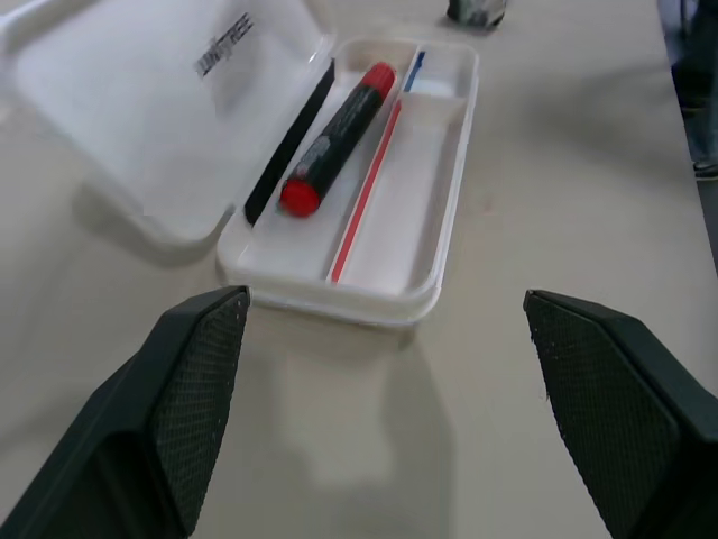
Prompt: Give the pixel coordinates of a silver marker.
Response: This photo doesn't show any silver marker.

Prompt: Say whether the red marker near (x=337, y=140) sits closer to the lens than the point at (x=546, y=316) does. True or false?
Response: False

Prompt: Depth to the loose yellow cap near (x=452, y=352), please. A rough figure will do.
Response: I don't see any loose yellow cap in this image.

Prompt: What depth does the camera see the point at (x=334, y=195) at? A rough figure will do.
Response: About 23cm

